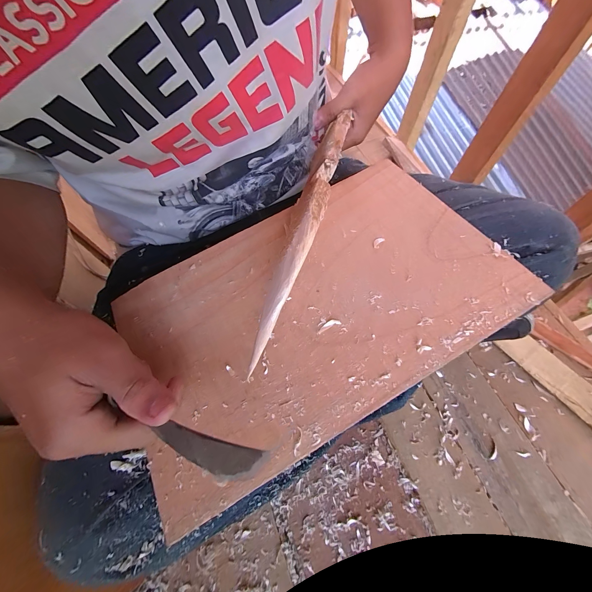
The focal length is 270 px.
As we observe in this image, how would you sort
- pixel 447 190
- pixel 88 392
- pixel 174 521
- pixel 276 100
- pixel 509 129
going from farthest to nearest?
pixel 509 129 > pixel 447 190 > pixel 276 100 > pixel 174 521 > pixel 88 392

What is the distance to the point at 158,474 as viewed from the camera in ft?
0.600

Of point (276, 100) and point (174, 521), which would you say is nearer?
point (174, 521)

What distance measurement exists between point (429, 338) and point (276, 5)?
254 millimetres

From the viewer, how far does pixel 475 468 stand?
0.364m

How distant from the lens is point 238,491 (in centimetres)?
17.4

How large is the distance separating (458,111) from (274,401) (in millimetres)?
2385

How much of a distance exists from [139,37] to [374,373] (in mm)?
259

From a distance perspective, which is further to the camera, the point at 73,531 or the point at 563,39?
the point at 563,39

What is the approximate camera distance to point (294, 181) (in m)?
0.313

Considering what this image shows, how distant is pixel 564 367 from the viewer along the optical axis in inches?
15.84

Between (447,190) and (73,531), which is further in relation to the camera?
(447,190)

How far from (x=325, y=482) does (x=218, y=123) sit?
431 millimetres

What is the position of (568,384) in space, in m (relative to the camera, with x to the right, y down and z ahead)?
(0.399, 0.129, 0.391)

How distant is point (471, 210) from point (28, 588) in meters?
0.512

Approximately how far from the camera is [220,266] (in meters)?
0.259

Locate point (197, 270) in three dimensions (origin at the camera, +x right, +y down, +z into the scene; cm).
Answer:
(-9.6, -2.4, 25.8)

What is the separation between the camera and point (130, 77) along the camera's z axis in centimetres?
16.7

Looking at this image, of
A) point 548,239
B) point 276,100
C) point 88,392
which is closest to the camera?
point 88,392

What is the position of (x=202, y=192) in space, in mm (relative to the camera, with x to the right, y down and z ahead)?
(-92, -101, 261)

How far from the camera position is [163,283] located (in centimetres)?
25.5

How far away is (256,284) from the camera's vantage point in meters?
0.246

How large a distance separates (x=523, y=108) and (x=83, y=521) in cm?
70.6
